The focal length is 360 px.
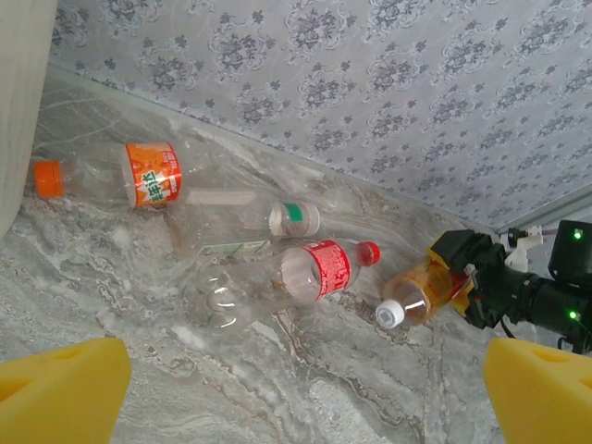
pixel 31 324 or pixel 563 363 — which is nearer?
pixel 563 363

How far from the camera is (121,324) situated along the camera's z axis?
0.981ft

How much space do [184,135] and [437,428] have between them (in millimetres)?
467

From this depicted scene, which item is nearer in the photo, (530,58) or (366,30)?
(366,30)

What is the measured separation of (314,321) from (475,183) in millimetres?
438

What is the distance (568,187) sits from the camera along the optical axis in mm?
704

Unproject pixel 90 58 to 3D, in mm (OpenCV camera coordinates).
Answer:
(-229, -178, 391)

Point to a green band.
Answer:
(294, 213)

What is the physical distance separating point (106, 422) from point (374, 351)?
1.297 ft

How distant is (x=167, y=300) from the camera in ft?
1.08

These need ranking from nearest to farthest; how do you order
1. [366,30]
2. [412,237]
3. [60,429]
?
[60,429] < [366,30] < [412,237]

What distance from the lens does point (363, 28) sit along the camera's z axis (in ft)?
1.27

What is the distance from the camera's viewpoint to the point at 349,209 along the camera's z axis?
1.768 ft

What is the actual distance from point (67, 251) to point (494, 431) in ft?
1.85

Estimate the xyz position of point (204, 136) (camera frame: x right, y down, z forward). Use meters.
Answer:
(-0.118, -0.106, 0.447)

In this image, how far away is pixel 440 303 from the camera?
0.46 m

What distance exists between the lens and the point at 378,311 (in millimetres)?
454

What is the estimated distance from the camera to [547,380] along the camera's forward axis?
0.07 m
